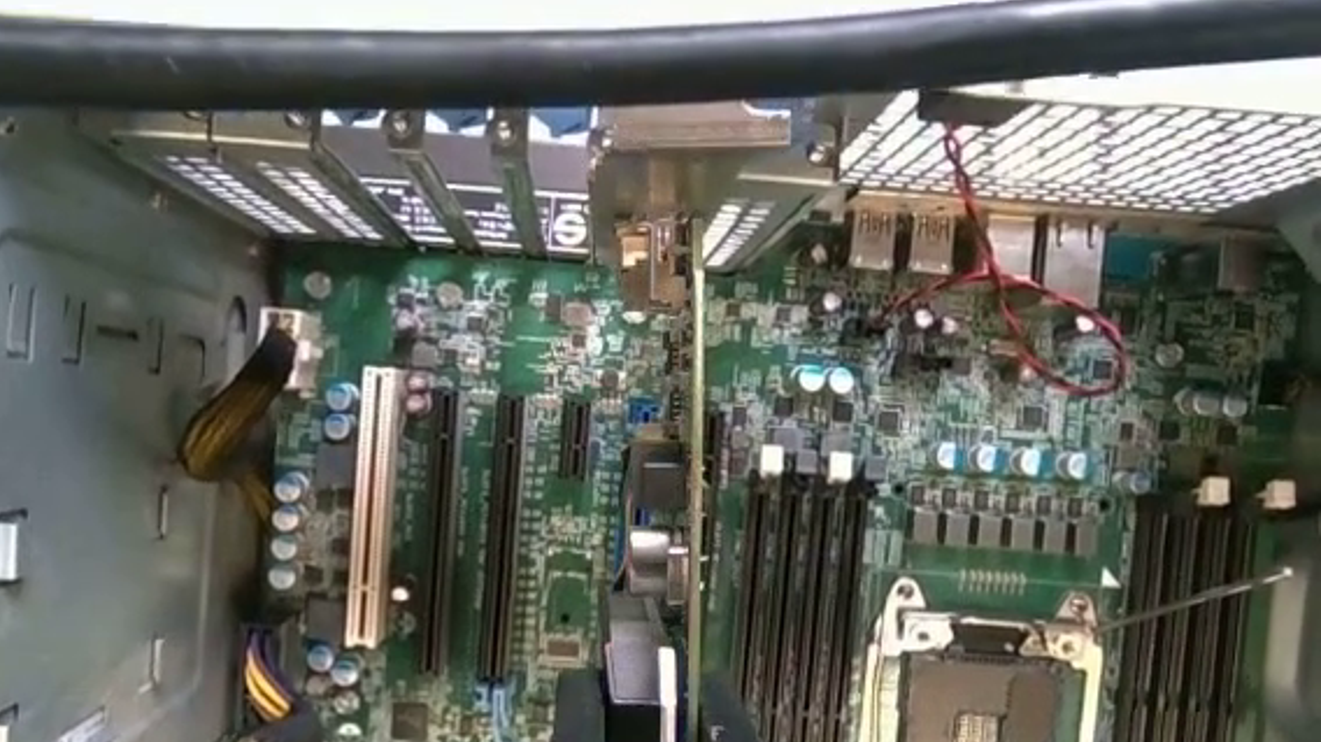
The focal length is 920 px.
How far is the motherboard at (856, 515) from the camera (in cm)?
29.3
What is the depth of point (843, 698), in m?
0.288
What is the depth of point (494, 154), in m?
0.182
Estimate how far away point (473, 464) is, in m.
0.292
